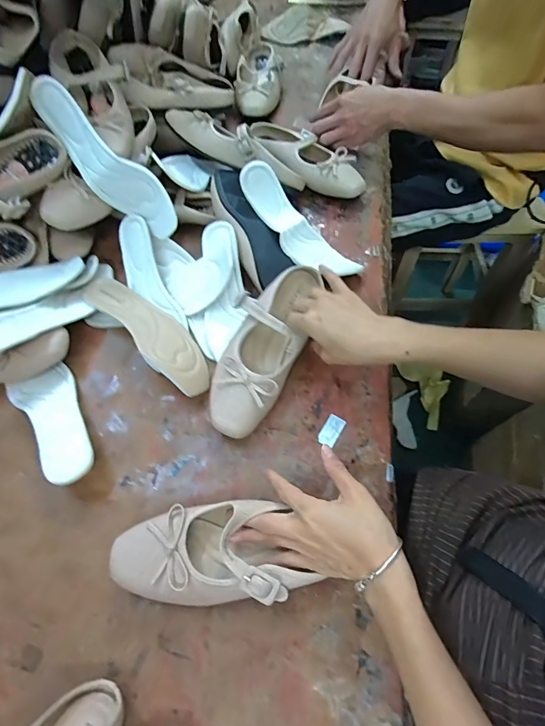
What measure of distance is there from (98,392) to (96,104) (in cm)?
43.5

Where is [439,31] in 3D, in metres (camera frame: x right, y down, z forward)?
(0.601, -1.193, 1.403)

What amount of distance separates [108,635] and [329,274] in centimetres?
45.6

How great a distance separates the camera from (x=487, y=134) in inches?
23.15

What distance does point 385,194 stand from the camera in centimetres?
68.6

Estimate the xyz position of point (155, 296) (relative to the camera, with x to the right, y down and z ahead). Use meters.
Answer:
(-0.165, -0.095, 0.552)

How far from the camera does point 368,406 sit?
0.490 metres

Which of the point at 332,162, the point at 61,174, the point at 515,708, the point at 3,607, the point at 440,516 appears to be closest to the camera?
the point at 515,708

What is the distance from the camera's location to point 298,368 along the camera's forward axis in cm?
51.5

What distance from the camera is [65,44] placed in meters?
0.589

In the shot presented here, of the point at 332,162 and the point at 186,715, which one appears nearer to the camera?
the point at 186,715

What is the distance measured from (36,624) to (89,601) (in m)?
0.054

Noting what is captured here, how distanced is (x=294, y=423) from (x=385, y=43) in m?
0.812

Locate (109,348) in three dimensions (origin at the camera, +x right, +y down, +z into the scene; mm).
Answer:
(-227, -20, 544)

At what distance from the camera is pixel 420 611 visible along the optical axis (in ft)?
1.056

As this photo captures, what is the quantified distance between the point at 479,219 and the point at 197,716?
2.917 feet

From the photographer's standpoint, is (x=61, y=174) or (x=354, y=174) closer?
(x=61, y=174)

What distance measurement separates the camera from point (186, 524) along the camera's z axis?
400 mm

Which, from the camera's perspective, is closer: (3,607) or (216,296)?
(3,607)

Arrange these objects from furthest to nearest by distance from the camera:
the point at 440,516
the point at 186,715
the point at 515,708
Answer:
the point at 440,516
the point at 186,715
the point at 515,708

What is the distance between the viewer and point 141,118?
2.080 feet

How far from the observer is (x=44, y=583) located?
41.1 centimetres

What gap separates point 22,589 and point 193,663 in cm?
19.6
